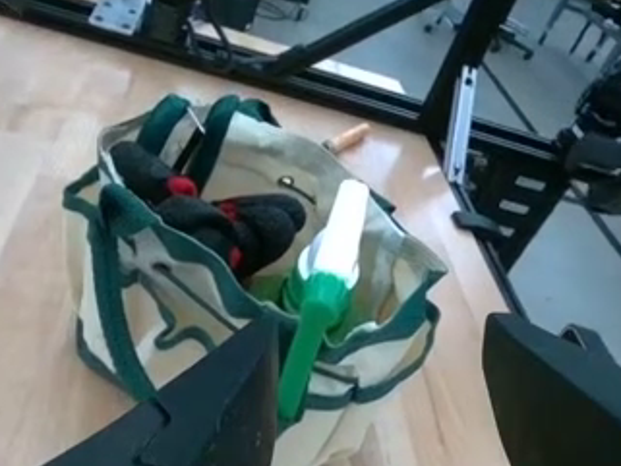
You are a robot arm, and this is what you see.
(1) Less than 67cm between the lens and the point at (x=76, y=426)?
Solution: yes
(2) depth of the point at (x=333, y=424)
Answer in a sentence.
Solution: The image puts the point at (x=333, y=424) at a depth of 29.9cm.
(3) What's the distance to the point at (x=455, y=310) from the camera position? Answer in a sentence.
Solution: The estimated depth of the point at (x=455, y=310) from the camera is 54.9cm.
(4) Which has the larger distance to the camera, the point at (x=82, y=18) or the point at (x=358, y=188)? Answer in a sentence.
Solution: For the point at (x=82, y=18) versus the point at (x=358, y=188), the deeper object is the point at (x=82, y=18).
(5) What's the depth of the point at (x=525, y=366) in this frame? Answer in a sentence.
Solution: From the viewpoint of this photo, the point at (x=525, y=366) is 8.8cm away.
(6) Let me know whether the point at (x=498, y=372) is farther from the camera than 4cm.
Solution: yes
